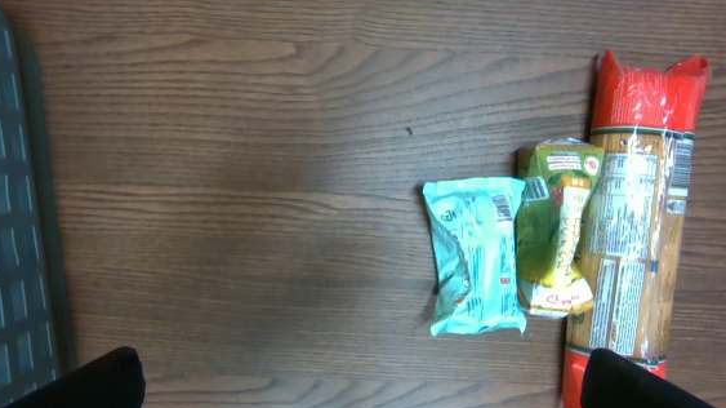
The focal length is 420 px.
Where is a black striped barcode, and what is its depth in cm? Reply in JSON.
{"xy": [680, 185], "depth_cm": 32.6}
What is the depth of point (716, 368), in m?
0.374
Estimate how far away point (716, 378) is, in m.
0.374
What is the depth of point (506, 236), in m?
0.328
